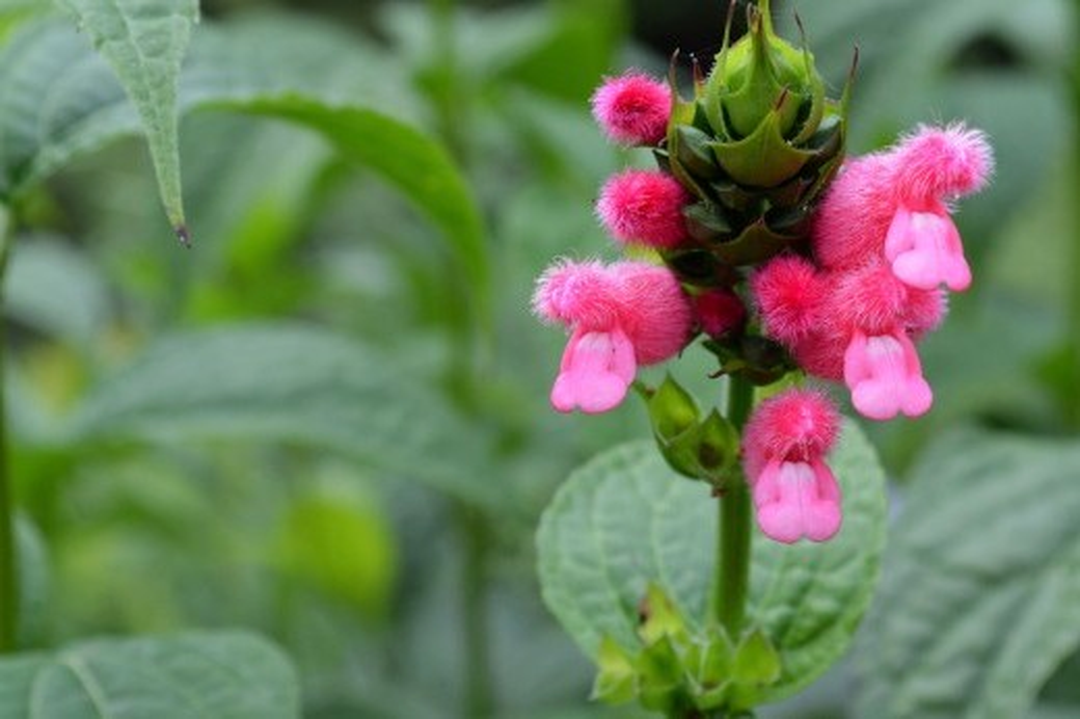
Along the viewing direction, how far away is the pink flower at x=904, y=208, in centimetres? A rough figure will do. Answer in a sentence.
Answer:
The pink flower at x=904, y=208 lies at roughly 35 centimetres from the camera.
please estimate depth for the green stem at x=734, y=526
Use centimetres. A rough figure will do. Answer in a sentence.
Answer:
The distance between the lens and the green stem at x=734, y=526 is 38 centimetres.
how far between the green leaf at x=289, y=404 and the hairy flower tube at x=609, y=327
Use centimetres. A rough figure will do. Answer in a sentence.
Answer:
As the crow flies, the green leaf at x=289, y=404 to the hairy flower tube at x=609, y=327 is 20 centimetres.
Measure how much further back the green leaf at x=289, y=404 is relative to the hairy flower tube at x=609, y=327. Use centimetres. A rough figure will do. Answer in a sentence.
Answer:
The camera's distance to the green leaf at x=289, y=404 is greater than its distance to the hairy flower tube at x=609, y=327 by 19 centimetres.
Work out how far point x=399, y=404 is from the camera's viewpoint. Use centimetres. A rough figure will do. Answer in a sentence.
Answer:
Point x=399, y=404 lies at roughly 55 centimetres from the camera.
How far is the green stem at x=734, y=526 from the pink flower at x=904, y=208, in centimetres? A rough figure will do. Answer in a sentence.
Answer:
The real-world distance between the green stem at x=734, y=526 and the pink flower at x=904, y=208 is approximately 5 centimetres.
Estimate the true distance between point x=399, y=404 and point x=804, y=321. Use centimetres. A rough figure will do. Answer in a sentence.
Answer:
Taking depth into account, point x=399, y=404 and point x=804, y=321 are 21 centimetres apart.
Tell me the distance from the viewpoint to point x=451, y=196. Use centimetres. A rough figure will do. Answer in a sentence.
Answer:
Measured from the camera, point x=451, y=196 is 45 centimetres away.
